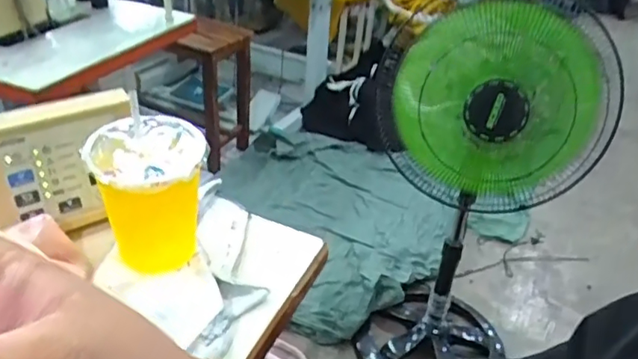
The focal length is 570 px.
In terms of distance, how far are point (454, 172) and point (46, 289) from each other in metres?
0.93

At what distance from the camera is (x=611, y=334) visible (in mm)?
249

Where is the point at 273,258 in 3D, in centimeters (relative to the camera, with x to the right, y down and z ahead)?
(-5.3, 9.2, 66.2)

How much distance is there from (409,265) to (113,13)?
1071 millimetres

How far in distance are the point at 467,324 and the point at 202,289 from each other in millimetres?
1102

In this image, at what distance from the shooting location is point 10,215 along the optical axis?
0.61 meters

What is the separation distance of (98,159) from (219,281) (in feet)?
0.58

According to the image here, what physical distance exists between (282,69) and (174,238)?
217.4cm

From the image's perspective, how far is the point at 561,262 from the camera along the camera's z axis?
1.84m

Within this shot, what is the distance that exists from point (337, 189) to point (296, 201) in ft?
0.59

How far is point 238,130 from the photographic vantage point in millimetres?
2248

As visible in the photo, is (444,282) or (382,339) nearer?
(444,282)

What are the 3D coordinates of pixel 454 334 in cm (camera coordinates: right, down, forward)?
(35.1, 40.1, 147.5)

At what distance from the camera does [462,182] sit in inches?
41.41

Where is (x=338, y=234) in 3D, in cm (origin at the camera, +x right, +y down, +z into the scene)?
(6.5, 18.2, 188.6)

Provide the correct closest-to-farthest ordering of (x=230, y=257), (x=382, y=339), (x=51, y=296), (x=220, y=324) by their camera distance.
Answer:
1. (x=51, y=296)
2. (x=220, y=324)
3. (x=230, y=257)
4. (x=382, y=339)

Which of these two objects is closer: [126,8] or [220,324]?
[220,324]

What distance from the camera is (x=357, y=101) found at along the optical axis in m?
2.60

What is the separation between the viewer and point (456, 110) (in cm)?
102.4

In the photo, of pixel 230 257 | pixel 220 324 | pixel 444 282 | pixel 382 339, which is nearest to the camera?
pixel 220 324

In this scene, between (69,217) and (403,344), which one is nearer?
(69,217)

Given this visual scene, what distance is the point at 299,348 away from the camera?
58.30 inches

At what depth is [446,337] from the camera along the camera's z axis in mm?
1467
